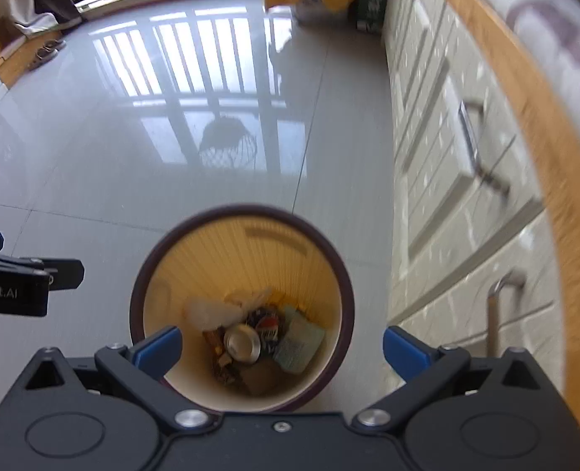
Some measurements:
Could you figure out which of point x=367, y=112 and point x=407, y=233 is farther away? point x=367, y=112
Depth reading at point x=211, y=51 (cm)? 102.4
camera to point x=220, y=108 distance pls
Measure in cm. 84.7
Determine whether point x=532, y=170 is positioned farther from the camera than point x=323, y=344. nope
Between point x=431, y=29 and point x=407, y=233, how far is it (cm)? 34.1
how far point x=367, y=112 from point x=220, y=108
Measure in cm. 42.2
Point x=431, y=29 is how far from the camera (cm)? 38.0
How distant is point x=323, y=344 from point x=211, y=51 (cm)? 111.7
